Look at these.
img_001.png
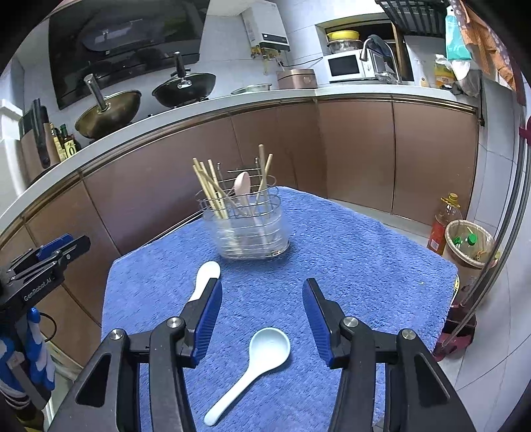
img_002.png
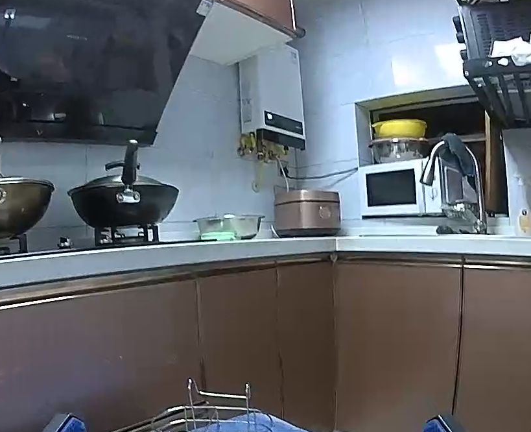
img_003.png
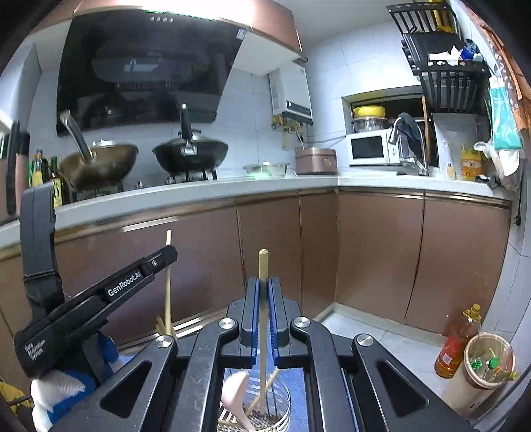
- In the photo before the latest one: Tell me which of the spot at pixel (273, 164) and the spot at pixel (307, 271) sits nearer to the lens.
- The spot at pixel (307, 271).
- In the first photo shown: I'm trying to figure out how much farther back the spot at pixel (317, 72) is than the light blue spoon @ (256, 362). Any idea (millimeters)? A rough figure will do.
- 1054 millimetres.
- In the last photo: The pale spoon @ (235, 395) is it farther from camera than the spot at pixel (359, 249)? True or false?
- False.
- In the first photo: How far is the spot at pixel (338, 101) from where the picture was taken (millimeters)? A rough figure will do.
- 874 millimetres.
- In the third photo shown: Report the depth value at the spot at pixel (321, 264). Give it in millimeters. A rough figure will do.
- 959 millimetres.
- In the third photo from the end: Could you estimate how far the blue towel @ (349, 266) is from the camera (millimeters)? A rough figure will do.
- 311 millimetres.
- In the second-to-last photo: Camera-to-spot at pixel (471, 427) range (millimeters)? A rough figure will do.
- 970 millimetres.
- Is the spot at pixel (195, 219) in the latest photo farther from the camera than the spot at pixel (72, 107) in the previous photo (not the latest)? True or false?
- False.
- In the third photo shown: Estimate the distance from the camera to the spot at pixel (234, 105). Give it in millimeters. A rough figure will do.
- 1139 millimetres.
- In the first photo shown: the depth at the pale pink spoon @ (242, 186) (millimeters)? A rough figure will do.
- 316 millimetres.
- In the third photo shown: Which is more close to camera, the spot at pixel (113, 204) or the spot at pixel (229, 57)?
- The spot at pixel (113, 204).
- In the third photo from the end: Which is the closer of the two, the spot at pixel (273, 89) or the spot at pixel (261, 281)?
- The spot at pixel (261, 281).
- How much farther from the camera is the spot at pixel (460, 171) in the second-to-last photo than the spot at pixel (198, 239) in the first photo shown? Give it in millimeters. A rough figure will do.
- 896 millimetres.
